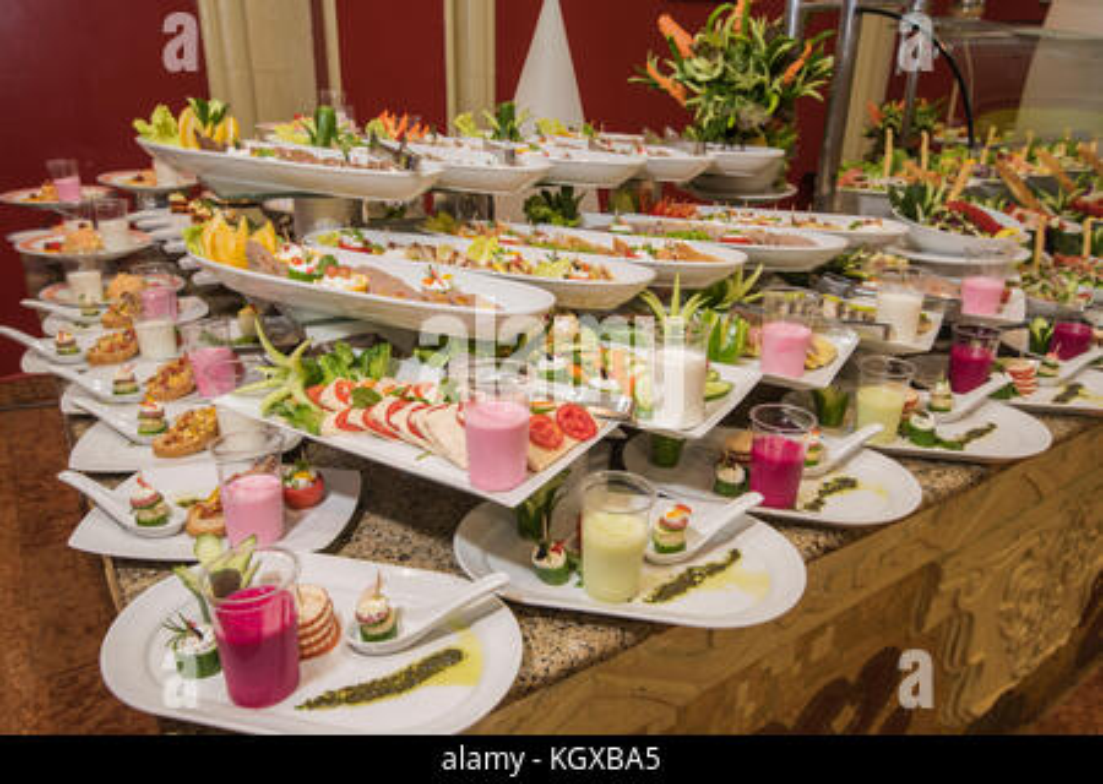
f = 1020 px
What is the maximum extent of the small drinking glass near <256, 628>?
close to 3.8 inches
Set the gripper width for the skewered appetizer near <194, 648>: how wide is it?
Probably around 1.2 inches.
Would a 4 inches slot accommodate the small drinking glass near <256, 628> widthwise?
yes
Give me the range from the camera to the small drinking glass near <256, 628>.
Somewhere near 25.1 inches.
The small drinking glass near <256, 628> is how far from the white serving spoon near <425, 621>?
Somewhere around 4.7 inches.
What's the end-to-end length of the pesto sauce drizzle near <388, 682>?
Best guess, 4.7 inches.
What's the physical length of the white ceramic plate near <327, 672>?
It's 10.9 inches long.
